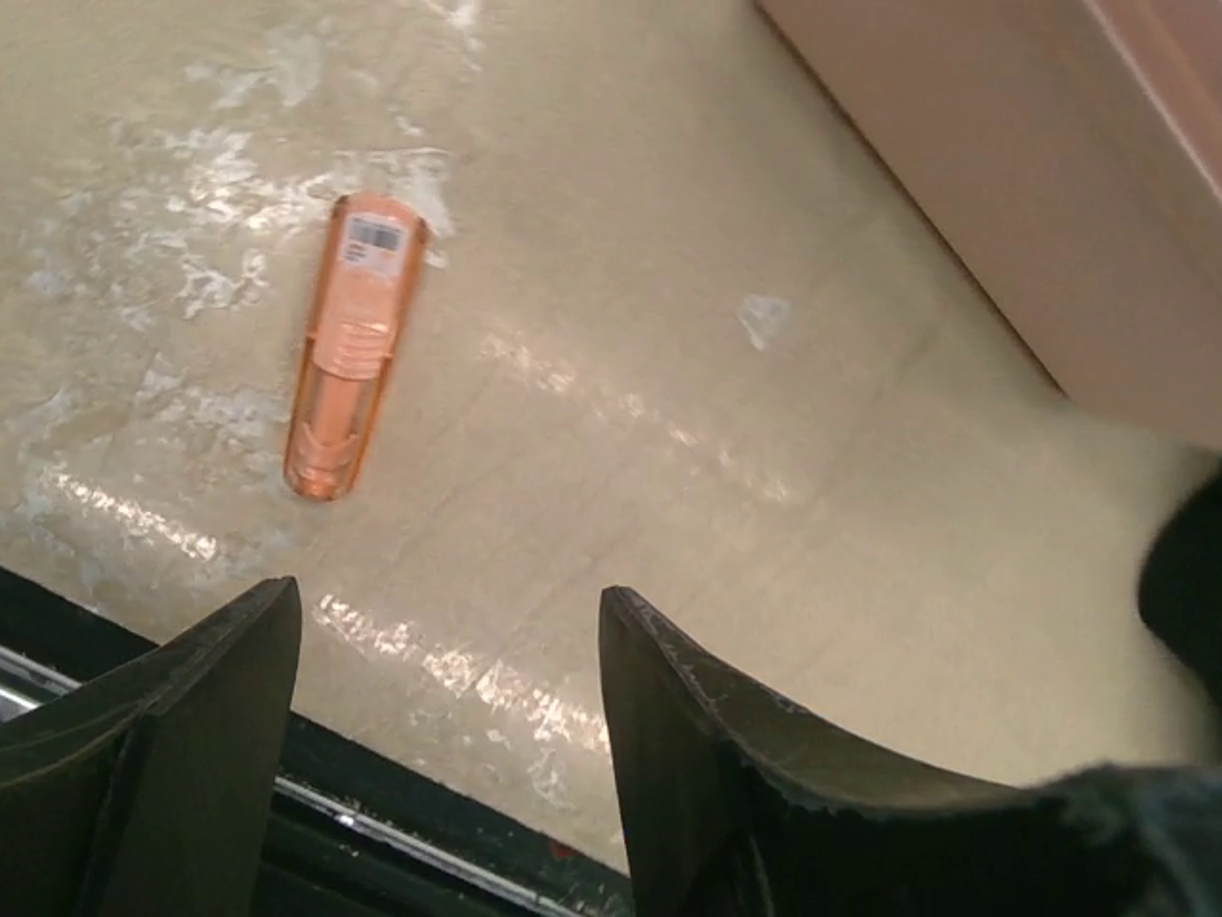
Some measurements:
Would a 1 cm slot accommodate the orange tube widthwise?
No.

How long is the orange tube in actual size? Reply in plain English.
Around 8.5 cm long.

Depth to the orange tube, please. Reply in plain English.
It's 22.5 cm away.

